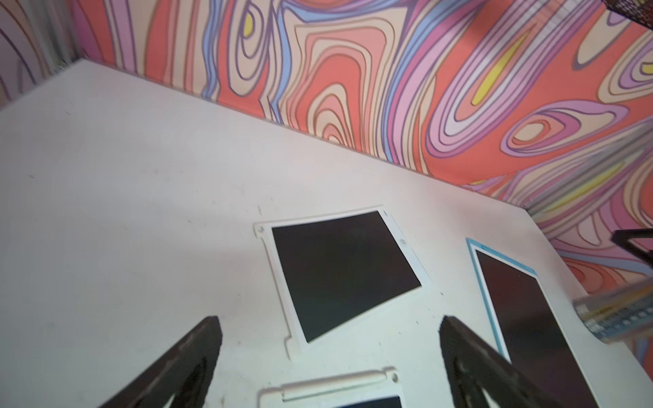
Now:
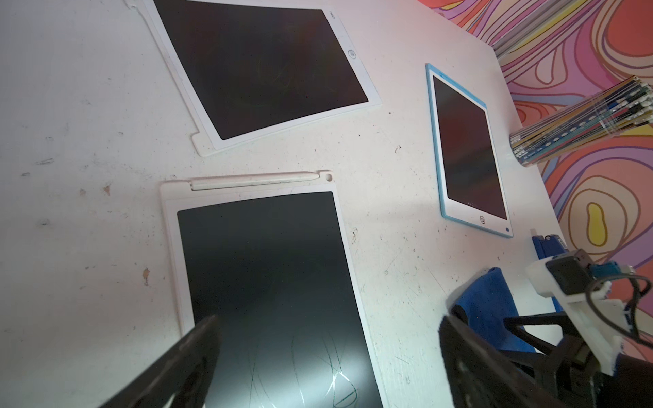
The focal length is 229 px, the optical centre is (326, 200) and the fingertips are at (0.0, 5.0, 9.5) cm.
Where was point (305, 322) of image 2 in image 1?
out of view
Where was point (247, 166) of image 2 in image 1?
[325, 367]
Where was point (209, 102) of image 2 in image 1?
[300, 306]
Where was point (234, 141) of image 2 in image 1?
[316, 342]
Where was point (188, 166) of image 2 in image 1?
[281, 371]
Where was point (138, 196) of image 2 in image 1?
[243, 405]
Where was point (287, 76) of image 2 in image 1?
[355, 272]
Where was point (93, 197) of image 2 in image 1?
out of view
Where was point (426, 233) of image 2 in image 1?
out of view
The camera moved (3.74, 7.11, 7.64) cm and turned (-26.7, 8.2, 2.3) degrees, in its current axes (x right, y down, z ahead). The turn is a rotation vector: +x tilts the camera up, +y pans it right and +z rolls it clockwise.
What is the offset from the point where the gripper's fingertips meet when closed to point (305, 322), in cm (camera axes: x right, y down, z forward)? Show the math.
In image 1: out of view, so can't triangulate
Depth ≈ 19.9 cm
Right of the camera ≈ -1.8 cm
Down from the camera ≈ 10.0 cm
Offset = (right, down, depth) - fingertips = (-1.8, 10.0, 19.9) - (0.0, 5.0, 9.5) = (-1.8, 5.0, 10.4) cm
Between the fingers? no
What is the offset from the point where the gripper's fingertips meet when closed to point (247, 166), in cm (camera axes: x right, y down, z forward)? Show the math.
In image 1: (325, 367)
Lens distortion: small, but non-square pixels can throw off triangulation
Depth ≈ 21.1 cm
Right of the camera = (x - centre x) * depth / focal length = (247 - 326) * 21.1 / 229 = -7.3 cm
Down from the camera = (y - centre y) * depth / focal length = (166 - 200) * 21.1 / 229 = -3.1 cm
Offset = (right, down, depth) - fingertips = (-7.3, -3.1, 21.1) - (0.0, 5.0, 9.5) = (-7.3, -8.1, 11.6) cm
Between the fingers? no
